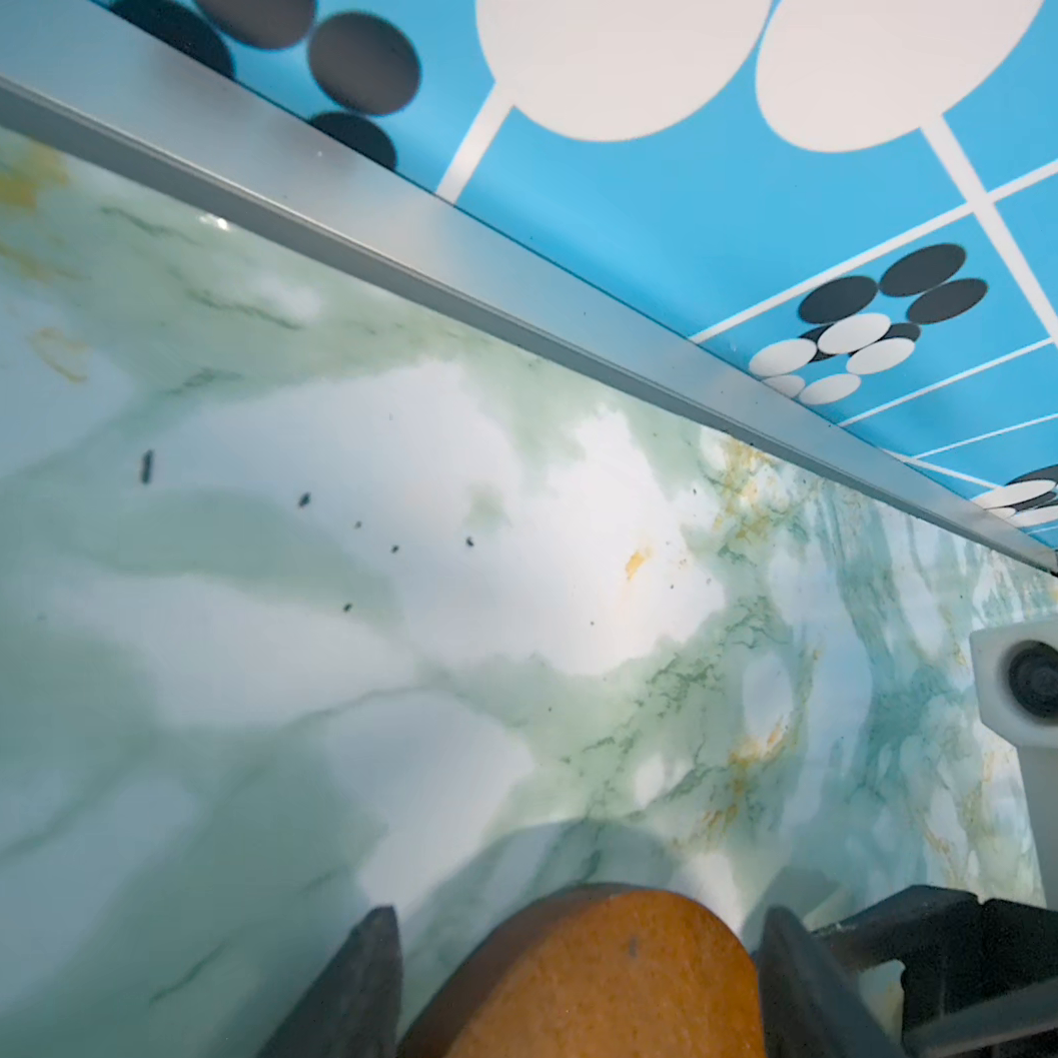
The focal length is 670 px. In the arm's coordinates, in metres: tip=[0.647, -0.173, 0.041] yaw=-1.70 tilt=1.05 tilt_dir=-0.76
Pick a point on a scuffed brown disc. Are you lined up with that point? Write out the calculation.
Scuffed brown disc: at (583, 1057)
Where the gripper would land if lowered straight down: (500, 932)
Offset right in the image ~ 0.013 m
Offset up in the image ~ -0.017 m
Image right, in the arm's axes = (cos(yaw), sin(yaw)) = (cos(-1.70), sin(-1.70)) = (-0.129, -0.992)
Image up, in the arm's axes = (-sin(yaw), cos(yaw)) = (0.992, -0.129)
Move = offset right * image right + offset up * image up = 0.013 * (-0.129, -0.992) + (-0.017) * (0.992, -0.129) = (-0.019, -0.011) m
New position = tip + move = (0.647, -0.173) + (-0.019, -0.011) = (0.628, -0.184) m
Length of the move = sqrt((-0.019)**2 + (-0.011)**2) = 0.022 m
Lined up (within 0.02 m)? 0.022 >= 0.02, so no
